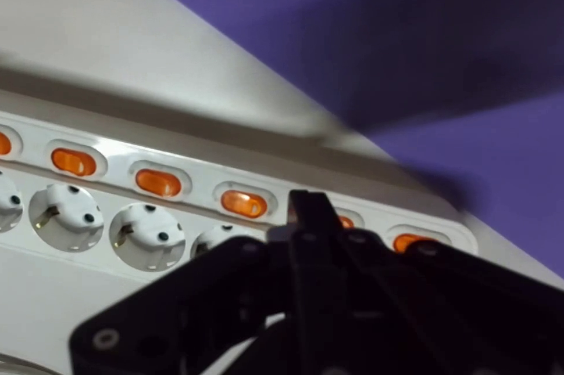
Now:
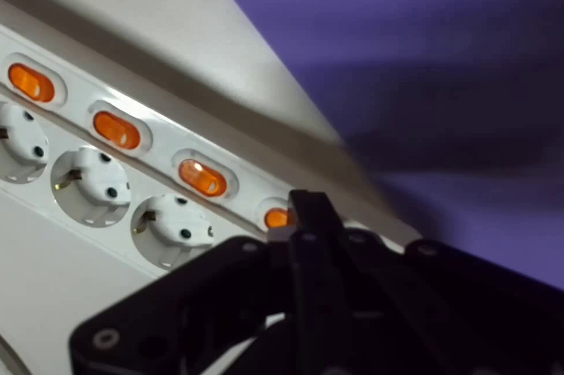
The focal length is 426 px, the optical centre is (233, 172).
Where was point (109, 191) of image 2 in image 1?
[160, 236]
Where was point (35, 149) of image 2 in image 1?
[85, 216]
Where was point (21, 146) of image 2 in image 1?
[72, 217]
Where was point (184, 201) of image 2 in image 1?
[230, 227]
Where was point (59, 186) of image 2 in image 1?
[117, 244]
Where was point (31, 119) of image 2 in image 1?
[76, 191]
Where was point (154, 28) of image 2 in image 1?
[163, 83]
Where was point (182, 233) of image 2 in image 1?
hidden
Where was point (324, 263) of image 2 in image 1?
on the gripper
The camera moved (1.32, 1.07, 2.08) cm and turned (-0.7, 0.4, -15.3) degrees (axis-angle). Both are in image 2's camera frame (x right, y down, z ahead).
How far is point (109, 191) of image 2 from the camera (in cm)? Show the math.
Same point in image 1: (160, 236)
Lens distortion: small
Without the rotation = (160, 236) rotated by (0.7, -0.4, 15.3) degrees = (143, 209)
Disparity in x = 143 - 109 = 34 px
Pixels from centre = 143 - 233 = -90 px
Depth = (focal length × move right - pixels from centre × move ahead) / disparity = (426 × 1.32 - (-90) × 2.08) / 34 = (562.32 - (-187.2)) / 34 = 749.52 / 34 = 22.0 cm
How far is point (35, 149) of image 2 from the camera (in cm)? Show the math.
Same point in image 1: (85, 216)
Lens distortion: small
Without the rotation = (85, 216) rotated by (0.7, -0.4, 15.3) degrees = (76, 170)
Disparity in x = 76 - 35 = 41 px
Pixels from centre = 76 - 233 = -157 px
Depth = (focal length × move right - pixels from centre × move ahead) / disparity = (426 × 1.32 - (-157) × 2.08) / 41 = (562.32 - (-326.56)) / 41 = 888.88 / 41 = 21.7 cm
